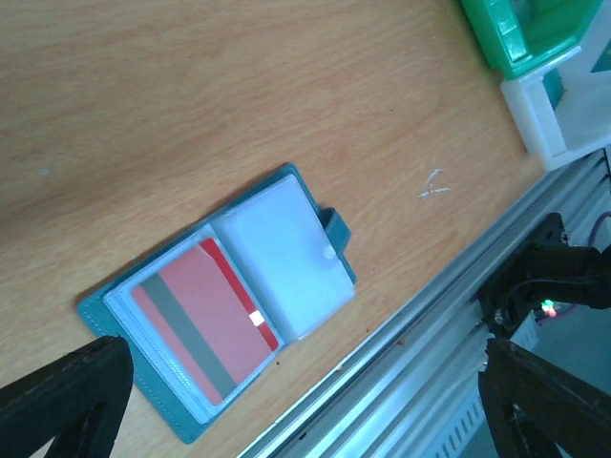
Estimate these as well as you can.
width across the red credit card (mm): 53
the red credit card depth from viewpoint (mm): 213
